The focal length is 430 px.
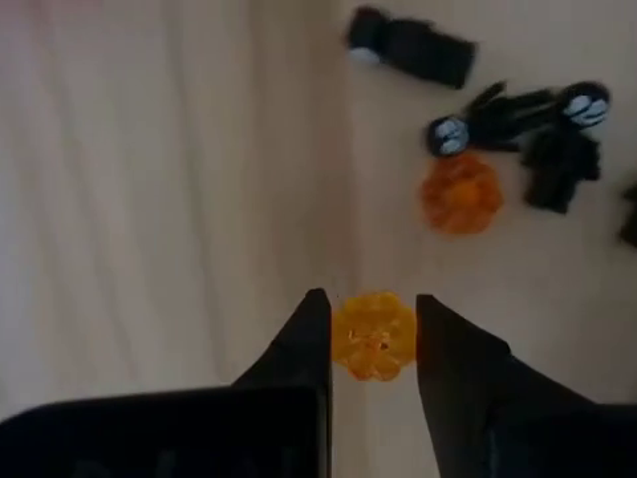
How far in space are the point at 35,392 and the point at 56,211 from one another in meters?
0.070

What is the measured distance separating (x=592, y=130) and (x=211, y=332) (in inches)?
5.15

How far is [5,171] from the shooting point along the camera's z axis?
5.84 inches

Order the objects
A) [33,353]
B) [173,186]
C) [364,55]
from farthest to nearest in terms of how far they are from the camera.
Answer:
[33,353] → [173,186] → [364,55]

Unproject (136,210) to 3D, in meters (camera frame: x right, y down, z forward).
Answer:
(-0.057, -0.009, 0.142)

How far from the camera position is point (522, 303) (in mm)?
124

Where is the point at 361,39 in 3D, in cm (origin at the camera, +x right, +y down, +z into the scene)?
(1.1, -5.1, 11.0)

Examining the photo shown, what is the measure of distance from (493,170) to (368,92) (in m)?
0.041

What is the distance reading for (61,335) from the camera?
0.159 metres

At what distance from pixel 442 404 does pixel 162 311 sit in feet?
0.341

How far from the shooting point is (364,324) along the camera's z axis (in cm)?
9.6

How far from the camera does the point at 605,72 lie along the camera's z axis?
4.19 inches

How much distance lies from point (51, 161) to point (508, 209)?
142mm

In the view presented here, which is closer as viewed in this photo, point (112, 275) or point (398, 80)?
point (398, 80)

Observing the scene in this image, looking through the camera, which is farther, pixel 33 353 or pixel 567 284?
pixel 33 353

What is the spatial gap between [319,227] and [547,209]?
0.215ft

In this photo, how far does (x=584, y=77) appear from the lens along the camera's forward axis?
0.108 metres

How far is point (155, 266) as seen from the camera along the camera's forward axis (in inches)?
5.72

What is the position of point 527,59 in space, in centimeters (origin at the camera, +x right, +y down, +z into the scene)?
(5.6, -4.8, 11.0)

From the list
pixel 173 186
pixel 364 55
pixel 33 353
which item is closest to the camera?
pixel 364 55

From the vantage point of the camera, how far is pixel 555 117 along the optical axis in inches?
4.15

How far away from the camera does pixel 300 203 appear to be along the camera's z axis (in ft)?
0.430
